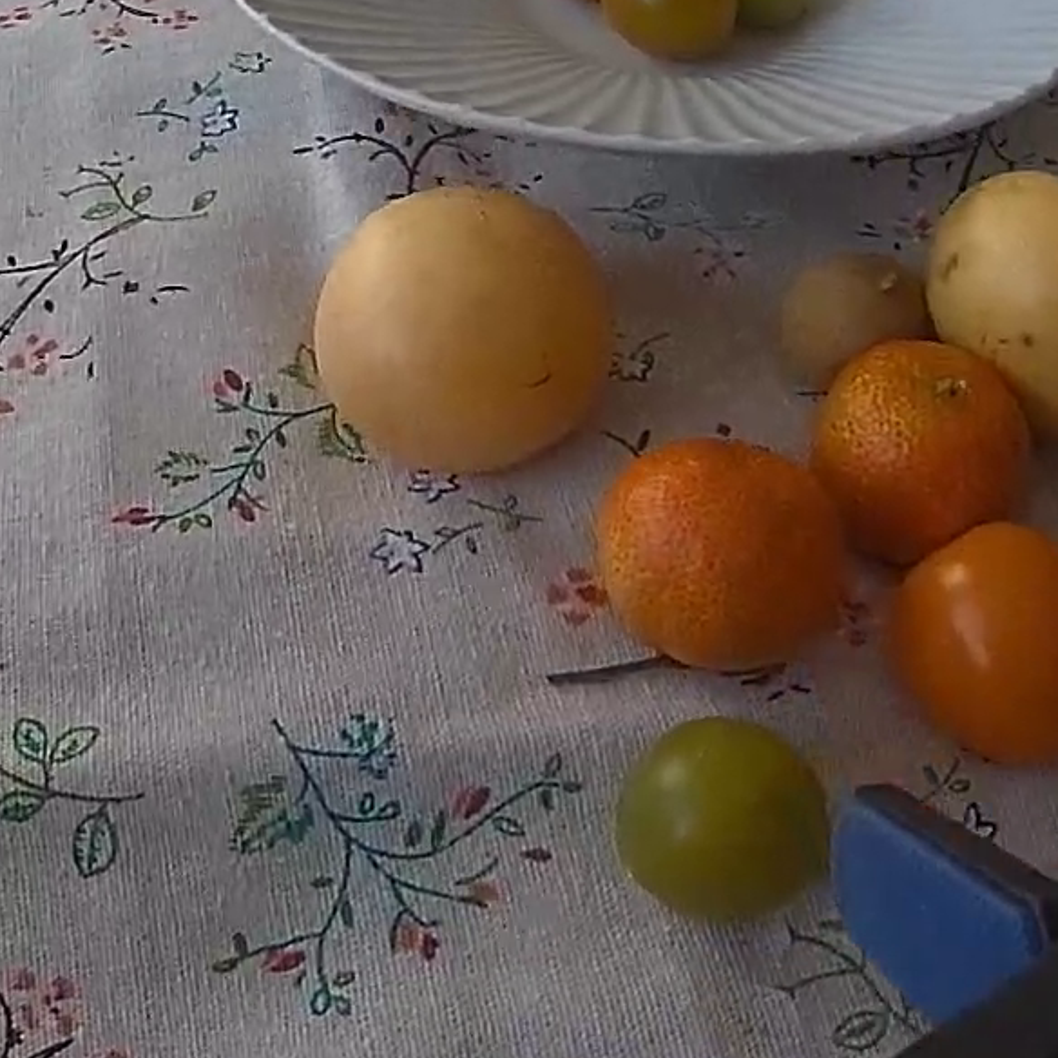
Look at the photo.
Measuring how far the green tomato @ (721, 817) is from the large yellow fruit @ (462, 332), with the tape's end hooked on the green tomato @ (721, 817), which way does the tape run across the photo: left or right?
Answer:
Left.
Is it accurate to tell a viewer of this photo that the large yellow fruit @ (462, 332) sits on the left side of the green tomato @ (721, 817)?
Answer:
Yes.
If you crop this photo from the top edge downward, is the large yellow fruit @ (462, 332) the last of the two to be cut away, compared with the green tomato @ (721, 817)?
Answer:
No.
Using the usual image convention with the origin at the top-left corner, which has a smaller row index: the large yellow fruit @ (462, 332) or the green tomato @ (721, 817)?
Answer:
The large yellow fruit.
